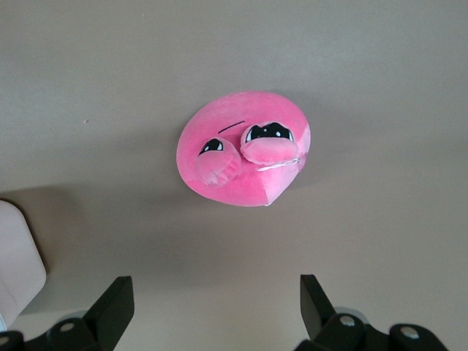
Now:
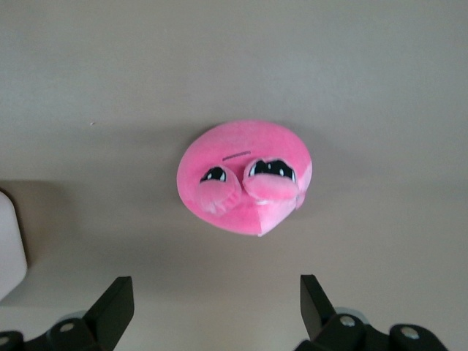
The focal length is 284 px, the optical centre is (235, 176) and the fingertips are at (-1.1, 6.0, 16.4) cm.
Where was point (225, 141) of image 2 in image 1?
[218, 115]
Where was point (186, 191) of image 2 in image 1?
[187, 171]
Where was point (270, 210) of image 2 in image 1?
[273, 176]
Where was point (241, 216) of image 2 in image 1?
[245, 186]
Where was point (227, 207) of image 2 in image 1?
[228, 175]
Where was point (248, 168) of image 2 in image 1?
[245, 135]
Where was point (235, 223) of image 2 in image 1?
[239, 195]
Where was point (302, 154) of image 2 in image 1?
[298, 117]
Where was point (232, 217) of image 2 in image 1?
[236, 188]
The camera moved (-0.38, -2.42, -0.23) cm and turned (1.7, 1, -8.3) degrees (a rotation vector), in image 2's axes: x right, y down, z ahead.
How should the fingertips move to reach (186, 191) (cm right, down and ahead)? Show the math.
In image 1: (187, 171)
Lens distortion: small
Without the rotation = (187, 171) rotated by (-1.7, -1, 8.3) degrees = (183, 172)
Shift in y = 172 - 191 = -19 px
Pixels from centre = 172 - 176 = -4 px
Depth = (focal length × move down - pixels from centre × move ahead) / shift = (284 × (-2.42) - (-4) × (-0.23)) / (-19) = (-687.28 - 0.92) / (-19) = -688.2 / (-19) = 36.2 cm
Right of the camera = (x - centre x) × depth / focal length = (186 - 235) × 36.2 / 284 = -6.2 cm
Down from the camera = (y - centre y) × depth / focal length = (191 - 176) × 36.2 / 284 = 1.9 cm
Offset = (right, down, depth) - fingertips = (-6.2, 1.9, 36.2) - (-1.1, 6.0, 16.4) = (-5.1, -4.1, 19.8) cm
Between the fingers? no
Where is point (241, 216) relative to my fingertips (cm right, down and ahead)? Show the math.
In image 1: (245, 186)
Lens distortion: small
Without the rotation = (245, 186) rotated by (-1.7, -1, 8.3) degrees = (238, 195)
Shift in y = 195 - 216 = -21 px
Pixels from centre = 195 - 176 = 19 px
Depth = (focal length × move down - pixels from centre × move ahead) / shift = (284 × (-2.42) - 19 × (-0.23)) / (-21) = (-687.28 - (-4.37)) / (-21) = -682.91 / (-21) = 32.5 cm
Right of the camera = (x - centre x) × depth / focal length = (241 - 235) × 32.5 / 284 = 0.7 cm
Down from the camera = (y - centre y) × depth / focal length = (216 - 176) × 32.5 / 284 = 4.6 cm
Offset = (right, down, depth) - fingertips = (0.7, 4.6, 32.5) - (-1.1, 6.0, 16.4) = (1.8, -1.4, 16.1) cm
Between the fingers? no
